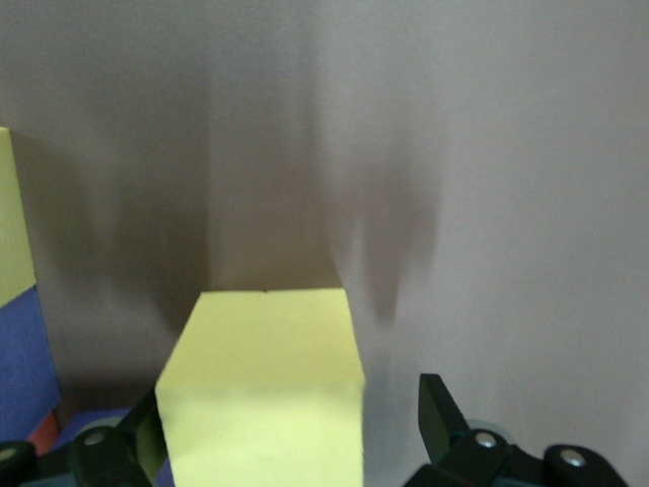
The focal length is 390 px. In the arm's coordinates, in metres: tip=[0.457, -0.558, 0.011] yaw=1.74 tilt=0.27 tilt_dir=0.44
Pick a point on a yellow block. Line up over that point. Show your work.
Yellow block: at (16, 268)
Where the gripper would land: (302, 365)
Gap right in the picture ≈ -0.107 m
Gap up in the picture ≈ 0.059 m
Picture right, in the arm's axes = (cos(yaw), sin(yaw)) = (cos(1.74), sin(1.74)) = (-0.168, 0.986)
Picture up, in the arm's axes = (-sin(yaw), cos(yaw)) = (-0.986, -0.168)
Move = gap right * picture right + gap up * picture up = -0.107 * (-0.168, 0.986) + 0.059 * (-0.986, -0.168) = (-0.040, -0.115) m
New position = tip + move = (0.457, -0.558) + (-0.040, -0.115) = (0.417, -0.673) m
Length of the move = sqrt((-0.040)^2 + (-0.115)^2) = 0.122 m
Lined up already (within 0.02 m)? 0.122 >= 0.02, so no
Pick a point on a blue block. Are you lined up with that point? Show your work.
Blue block: at (30, 396)
Where the gripper would land: (302, 365)
Gap right in the picture ≈ -0.113 m
Gap up in the picture ≈ 0.004 m
Picture right, in the arm's axes = (cos(yaw), sin(yaw)) = (cos(1.74), sin(1.74)) = (-0.168, 0.986)
Picture up, in the arm's axes = (-sin(yaw), cos(yaw)) = (-0.986, -0.168)
Move = gap right * picture right + gap up * picture up = -0.113 * (-0.168, 0.986) + 0.004 * (-0.986, -0.168) = (0.015, -0.112) m
New position = tip + move = (0.457, -0.558) + (0.015, -0.112) = (0.472, -0.670) m
Length of the move = sqrt(0.015^2 + (-0.112)^2) = 0.113 m
Lined up (within 0.02 m)? 0.113 >= 0.02, so no
